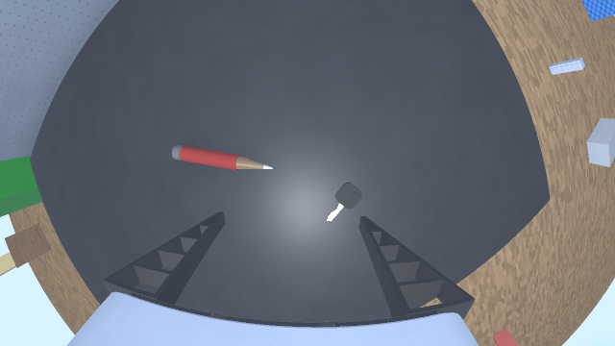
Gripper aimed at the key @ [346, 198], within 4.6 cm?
No.
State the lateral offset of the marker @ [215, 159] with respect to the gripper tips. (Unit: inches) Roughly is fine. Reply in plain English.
The lateral offset of the marker @ [215, 159] from the gripper fingertips is 4 in left.
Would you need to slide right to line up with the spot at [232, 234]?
No.
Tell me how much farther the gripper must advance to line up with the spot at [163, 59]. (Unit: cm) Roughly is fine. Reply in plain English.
Along the gripper's pointing direction, the spot at [163, 59] lies ahead of the fingertips by 14 cm.
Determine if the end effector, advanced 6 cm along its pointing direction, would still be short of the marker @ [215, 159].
Yes.
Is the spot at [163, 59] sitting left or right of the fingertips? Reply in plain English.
To line up with the spot at [163, 59], the gripper must shift left.
